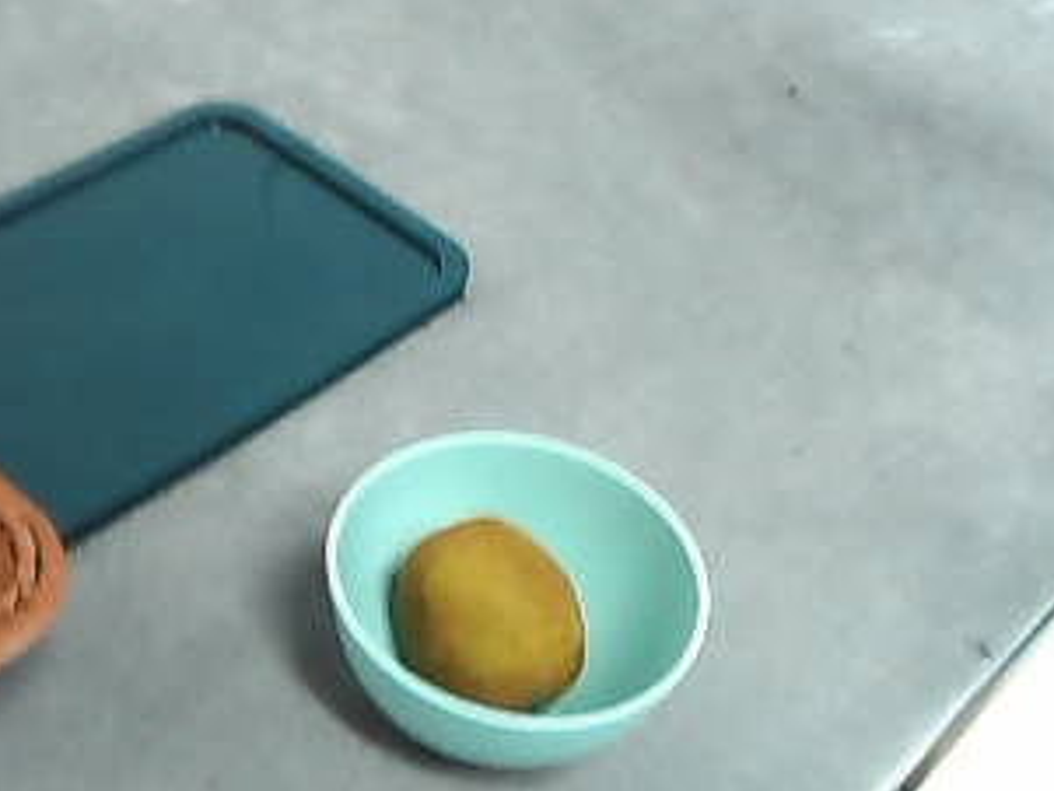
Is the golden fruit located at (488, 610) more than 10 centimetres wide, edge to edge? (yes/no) no
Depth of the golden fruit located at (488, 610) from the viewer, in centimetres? 49.9 centimetres
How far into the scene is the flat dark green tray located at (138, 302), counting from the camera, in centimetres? 63.3 centimetres
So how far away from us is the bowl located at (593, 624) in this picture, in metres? 0.545 metres
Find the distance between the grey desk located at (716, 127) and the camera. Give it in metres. 0.778 metres
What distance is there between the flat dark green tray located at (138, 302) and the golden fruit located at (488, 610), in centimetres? 22.2 centimetres
